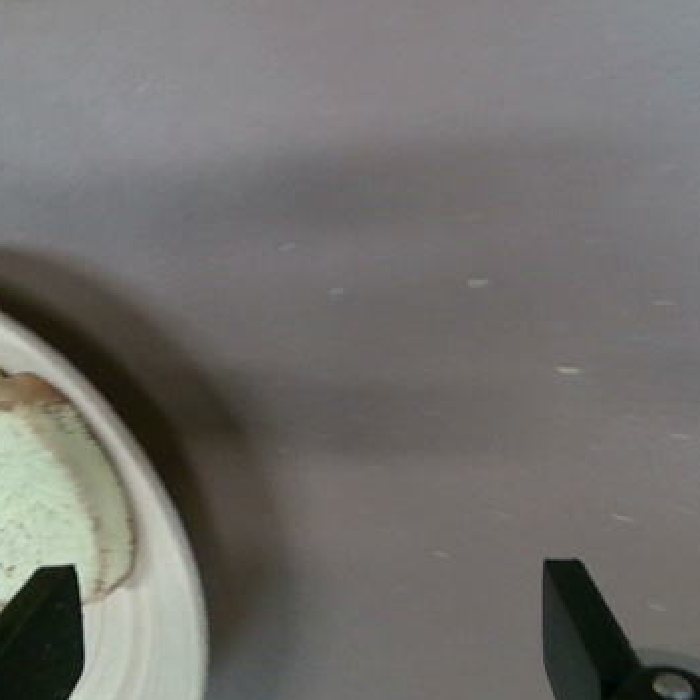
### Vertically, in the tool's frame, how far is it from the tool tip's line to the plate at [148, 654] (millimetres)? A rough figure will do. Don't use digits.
down one hundred sixteen millimetres

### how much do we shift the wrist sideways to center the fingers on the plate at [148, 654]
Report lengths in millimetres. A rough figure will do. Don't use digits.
left eighty-one millimetres

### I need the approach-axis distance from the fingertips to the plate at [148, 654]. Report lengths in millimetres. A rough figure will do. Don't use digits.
one hundred fifty-nine millimetres

